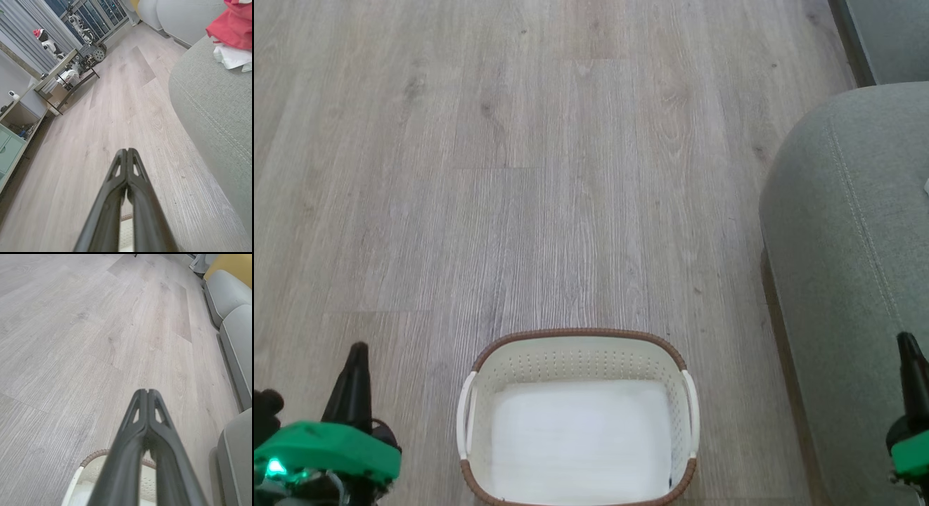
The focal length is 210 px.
In camera coordinates, pixel <28, 364> has a depth of 69 centimetres.
By my estimate, pixel <205, 265> is 301 centimetres from the camera.
Pixel <86, 404> and pixel <194, 302> sit about 179 centimetres from each other.
Taking depth into account, pixel <193, 337> and pixel <28, 364> are 109 centimetres apart.
Measured from the camera, pixel <193, 337> sits behind pixel <86, 404> by 74 centimetres.
Pixel <194, 302> lies at roughly 203 centimetres from the camera.
